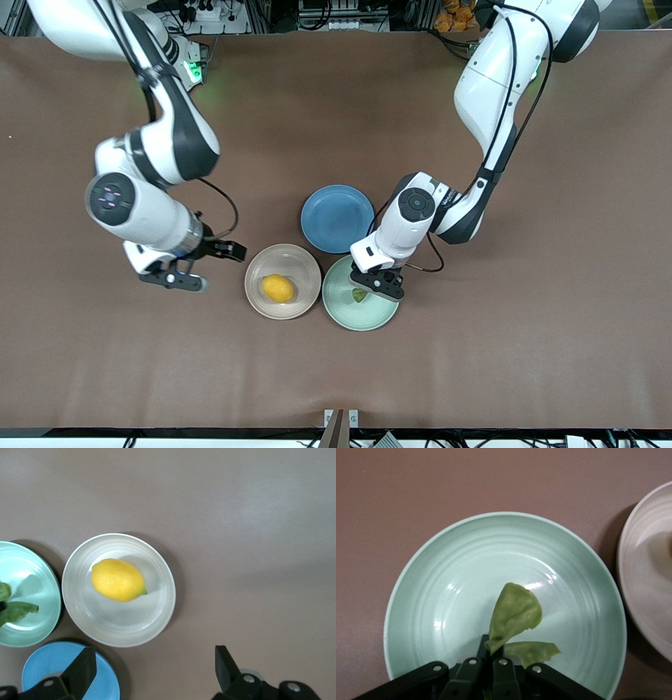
Input: How far is the plate at pixel <441, 584> from the lettuce at pixel <514, 613>? Answer in a sentence.
Output: As the crow flies, the plate at pixel <441, 584> to the lettuce at pixel <514, 613> is 0.072m.
Input: Range to the plate at pixel <441, 584>? Answer in a sentence.
Output: Judging by eye, the plate at pixel <441, 584> is 0.178m from the camera.
Input: The surface at <338, 591> closer than 0.1m to the lens? Reply YES or NO.
Output: NO.
Input: Estimate the true distance between the surface at <544, 493> and the surface at <479, 638>. Answer in a sentence.
Output: The estimated distance from the surface at <479, 638> to the surface at <544, 493> is 0.162m.
Input: Length of the straight line joining the surface at <500, 462> and the surface at <388, 654>? Answer in a sentence.
Output: The straight-line distance between the surface at <500, 462> and the surface at <388, 654> is 0.212m.
Input: For this image, determine the depth of the lettuce at pixel <514, 613>. Answer in a sentence.
Output: Seen from the camera, the lettuce at pixel <514, 613> lies at a depth of 0.150m.
Input: From the camera's point of view, how much farther is the surface at <544, 493> than the surface at <586, 586>? Answer in a sentence.
Output: The surface at <544, 493> is more remote from the camera than the surface at <586, 586> by 0.028m.
